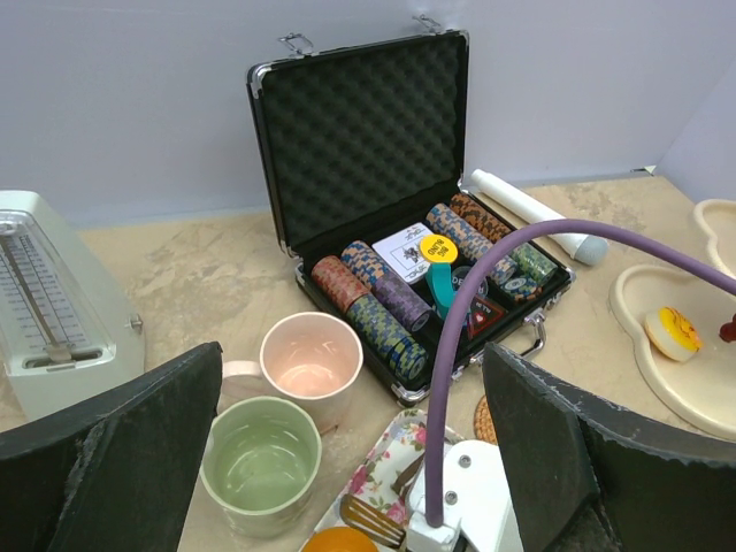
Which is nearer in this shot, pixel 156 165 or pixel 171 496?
pixel 171 496

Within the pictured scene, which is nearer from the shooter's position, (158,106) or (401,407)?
(401,407)

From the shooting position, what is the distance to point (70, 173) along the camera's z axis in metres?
0.539

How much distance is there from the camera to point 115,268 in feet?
1.715

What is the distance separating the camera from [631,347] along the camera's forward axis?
554 millimetres

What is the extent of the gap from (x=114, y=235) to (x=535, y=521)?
0.593 meters

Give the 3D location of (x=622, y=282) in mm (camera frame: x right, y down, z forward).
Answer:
(337, 4, 605)

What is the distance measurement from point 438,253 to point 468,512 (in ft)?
1.321

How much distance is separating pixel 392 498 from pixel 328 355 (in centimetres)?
14.2

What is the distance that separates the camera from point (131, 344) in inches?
16.48

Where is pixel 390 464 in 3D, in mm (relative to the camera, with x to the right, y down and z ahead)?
(14, 172, 417)

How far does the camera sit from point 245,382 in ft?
1.249

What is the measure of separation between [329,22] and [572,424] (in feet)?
1.761

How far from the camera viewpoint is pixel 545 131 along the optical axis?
0.726 m

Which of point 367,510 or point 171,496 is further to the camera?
point 367,510

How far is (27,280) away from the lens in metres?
0.318

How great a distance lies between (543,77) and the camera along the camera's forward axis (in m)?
0.648
